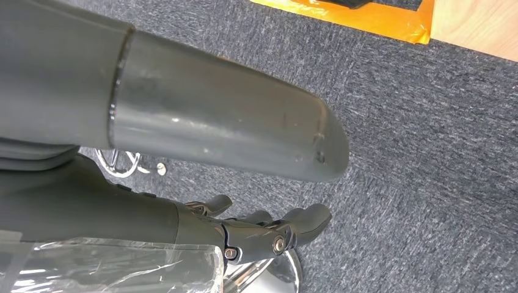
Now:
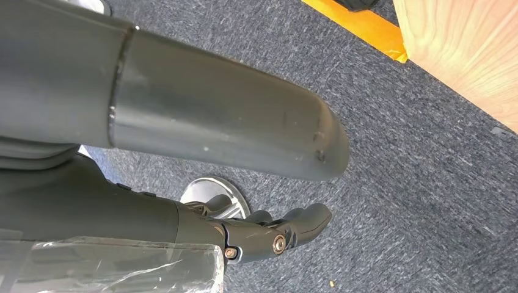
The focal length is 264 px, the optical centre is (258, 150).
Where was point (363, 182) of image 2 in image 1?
[418, 183]
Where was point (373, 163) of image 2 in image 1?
[424, 160]
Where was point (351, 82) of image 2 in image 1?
[373, 79]
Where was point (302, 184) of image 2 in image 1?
[347, 202]
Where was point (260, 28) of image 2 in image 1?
[259, 51]
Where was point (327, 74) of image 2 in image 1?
[343, 78]
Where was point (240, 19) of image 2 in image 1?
[236, 49]
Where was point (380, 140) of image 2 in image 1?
[425, 131]
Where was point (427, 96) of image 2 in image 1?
[466, 71]
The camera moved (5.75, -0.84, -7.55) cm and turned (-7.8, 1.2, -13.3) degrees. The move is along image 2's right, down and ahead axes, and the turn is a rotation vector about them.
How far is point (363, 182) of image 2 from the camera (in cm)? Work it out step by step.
Same point in image 1: (418, 183)
Lens distortion: small
With the camera's turn undone = (418, 183) rotated by (7.8, -1.2, 13.3) degrees = (401, 181)
Shift in x = 401 - 363 = 38 px
Pixels from centre = 401 - 258 = 143 px
Depth = (focal length * move right - pixels from centre * move ahead) / shift = (264 * 5.75 - 143 * (-7.55)) / 38 = (1518 - (-1079.65)) / 38 = 2597.65 / 38 = 68.4 cm
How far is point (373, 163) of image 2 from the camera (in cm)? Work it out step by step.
Same point in image 1: (424, 160)
Lens distortion: small
With the camera's turn undone = (424, 160) rotated by (7.8, -1.2, 13.3) degrees = (413, 161)
Shift in x = 413 - 373 = 40 px
Pixels from centre = 413 - 258 = 155 px
Depth = (focal length * move right - pixels from centre * move ahead) / shift = (264 * 5.75 - 155 * (-7.55)) / 40 = (1518 - (-1170.25)) / 40 = 2688.25 / 40 = 67.2 cm
